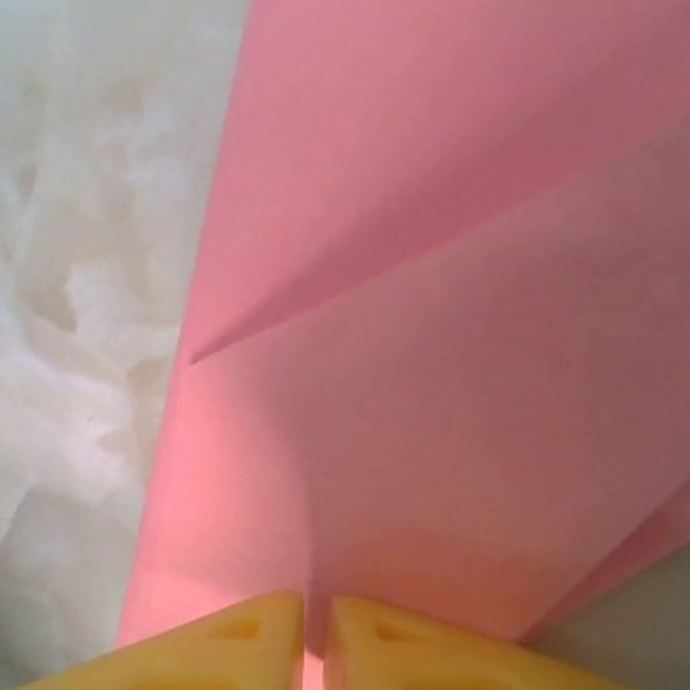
(1) How much should the hand move in the plane at right angles to the fingers to point right at the pink paper at pixel (566,261) (inches)?
Solution: Right by 0.9 inches, up by 1.9 inches
(2) Tell me the distance between the camera and the pink paper at pixel (566,261). I need it in inches.
Solution: Roughly 2.8 inches
